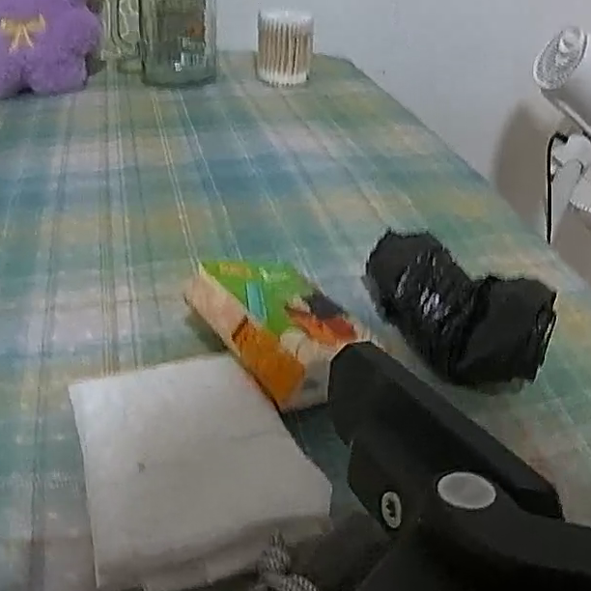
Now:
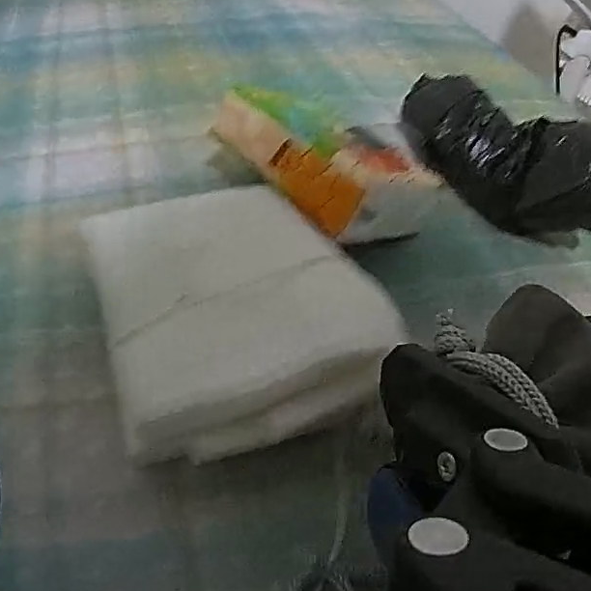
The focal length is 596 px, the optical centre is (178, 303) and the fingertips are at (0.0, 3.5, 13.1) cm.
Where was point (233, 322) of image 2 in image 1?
[183, 486]
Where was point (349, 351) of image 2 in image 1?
[271, 516]
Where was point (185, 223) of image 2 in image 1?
[155, 390]
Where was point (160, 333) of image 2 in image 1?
[127, 488]
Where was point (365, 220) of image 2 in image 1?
[309, 389]
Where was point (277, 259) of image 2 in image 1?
[225, 430]
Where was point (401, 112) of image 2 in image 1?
[366, 266]
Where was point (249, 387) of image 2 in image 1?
[191, 540]
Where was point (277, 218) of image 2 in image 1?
[231, 390]
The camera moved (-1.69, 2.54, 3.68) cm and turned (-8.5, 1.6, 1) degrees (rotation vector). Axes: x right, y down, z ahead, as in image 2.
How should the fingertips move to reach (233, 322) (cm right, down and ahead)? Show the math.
Same point in image 1: (183, 486)
Lens distortion: too large to triangulate
Depth by eye ≈ 14.9 cm
Right of the camera = (x - centre x) · depth / focal length = (233 - 178) · 14.9 / 596 = 1.4 cm
Down from the camera = (y - centre y) · depth / focal length = (322 - 303) · 14.9 / 596 = 0.5 cm
Offset = (right, down, depth) - fingertips = (1.4, 0.5, 14.9) - (0.0, 3.5, 13.1) = (1.4, -3.0, 1.8) cm
Between the fingers? no
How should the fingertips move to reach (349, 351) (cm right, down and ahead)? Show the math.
Same point in image 1: (271, 516)
Lens distortion: large, but it has little effect on this depth
Corrected for the turn = (271, 516) rotated by (8.5, -1.6, -1) degrees = (253, 419)
Disparity in x = 253 - 349 = -96 px
Pixels from centre = 253 - 178 = 75 px
Depth = (focal length · move right - pixels from centre · move ahead) / disparity = (596 · (-1.69) - 75 · 3.68) / (-96) = (-1007.24 - 276) / (-96) = -1283.24 / (-96) = 13.4 cm
Right of the camera ≈ 4.0 cm
Down from the camera ≈ 1.1 cm
Offset = (right, down, depth) - fingertips = (4.0, 1.1, 13.4) - (0.0, 3.5, 13.1) = (4.0, -2.4, 0.3) cm
Between the fingers? no
